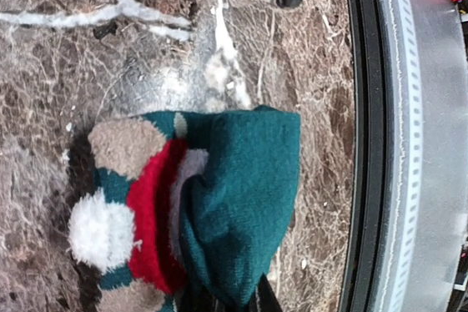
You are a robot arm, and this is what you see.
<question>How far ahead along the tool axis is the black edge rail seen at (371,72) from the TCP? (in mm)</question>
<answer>116 millimeters</answer>
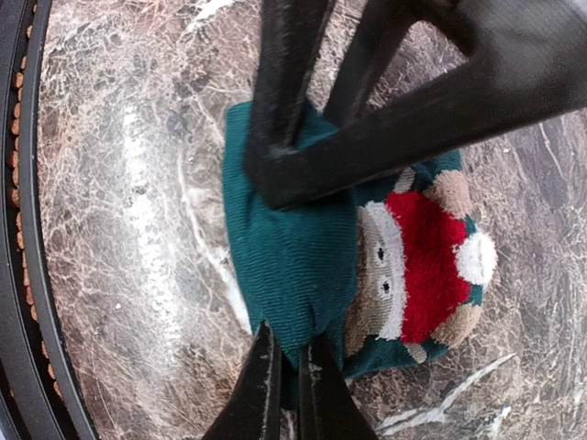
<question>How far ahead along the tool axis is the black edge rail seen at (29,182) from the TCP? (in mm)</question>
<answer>36 millimeters</answer>
